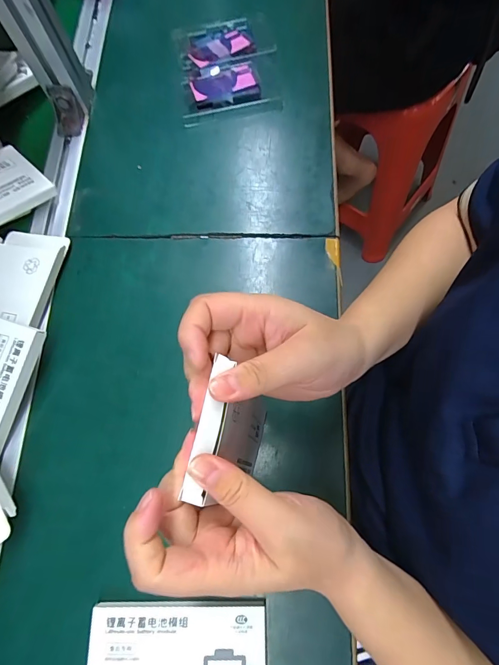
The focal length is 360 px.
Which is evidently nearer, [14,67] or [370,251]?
[14,67]

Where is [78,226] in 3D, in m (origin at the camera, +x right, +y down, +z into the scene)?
(-0.187, -0.110, 0.426)

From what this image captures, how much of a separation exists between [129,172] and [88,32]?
9.97 inches

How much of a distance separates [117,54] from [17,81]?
0.481 ft

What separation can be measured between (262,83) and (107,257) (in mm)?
292

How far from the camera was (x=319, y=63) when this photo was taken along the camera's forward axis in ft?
1.698

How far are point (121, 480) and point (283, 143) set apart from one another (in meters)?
0.410

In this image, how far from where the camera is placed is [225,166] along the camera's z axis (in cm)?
45.2

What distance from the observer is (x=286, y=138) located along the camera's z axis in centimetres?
45.9

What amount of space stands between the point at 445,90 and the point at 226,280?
29.79 inches

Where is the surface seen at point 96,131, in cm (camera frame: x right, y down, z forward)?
(-19.0, -24.4, 50.0)

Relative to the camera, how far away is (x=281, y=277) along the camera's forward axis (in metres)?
0.388

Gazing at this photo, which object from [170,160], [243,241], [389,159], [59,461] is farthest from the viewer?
[389,159]

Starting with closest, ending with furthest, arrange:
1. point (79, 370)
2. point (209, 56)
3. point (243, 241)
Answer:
point (79, 370) → point (243, 241) → point (209, 56)

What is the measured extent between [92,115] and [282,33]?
28.0 cm

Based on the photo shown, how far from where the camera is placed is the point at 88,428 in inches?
13.17

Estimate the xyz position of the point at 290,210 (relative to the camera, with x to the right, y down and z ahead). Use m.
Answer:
(0.047, -0.127, 0.417)

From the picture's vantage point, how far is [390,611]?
0.612 ft

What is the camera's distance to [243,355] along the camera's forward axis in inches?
9.12

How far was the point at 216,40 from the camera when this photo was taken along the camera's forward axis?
0.520 m

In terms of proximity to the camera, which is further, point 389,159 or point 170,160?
point 389,159

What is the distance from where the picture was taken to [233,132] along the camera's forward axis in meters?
0.466

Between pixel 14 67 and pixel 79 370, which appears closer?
pixel 79 370
